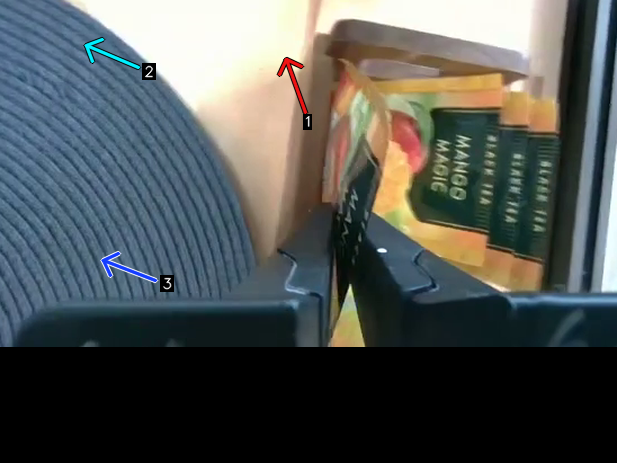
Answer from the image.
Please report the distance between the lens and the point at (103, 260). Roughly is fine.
From the viewpoint of this photo, the point at (103, 260) is 16 cm away.
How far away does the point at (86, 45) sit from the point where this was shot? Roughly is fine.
The distance between the camera and the point at (86, 45) comes out to 16 cm.
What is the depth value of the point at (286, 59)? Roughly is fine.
The z-distance from the camera to the point at (286, 59) is 18 cm.
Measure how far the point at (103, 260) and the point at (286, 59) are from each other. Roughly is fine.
A straight line from the point at (103, 260) to the point at (286, 59) would be 12 cm long.
